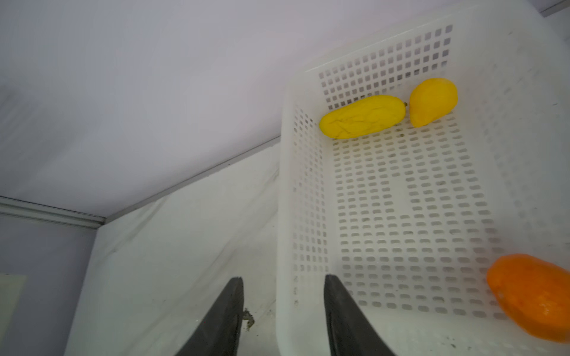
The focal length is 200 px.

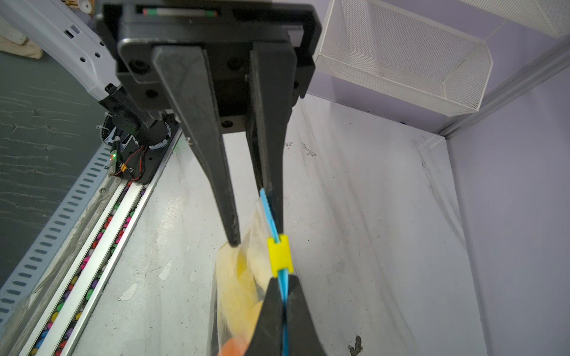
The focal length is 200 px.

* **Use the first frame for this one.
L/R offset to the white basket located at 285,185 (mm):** right by 7
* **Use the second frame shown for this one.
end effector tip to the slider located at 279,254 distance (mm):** 17
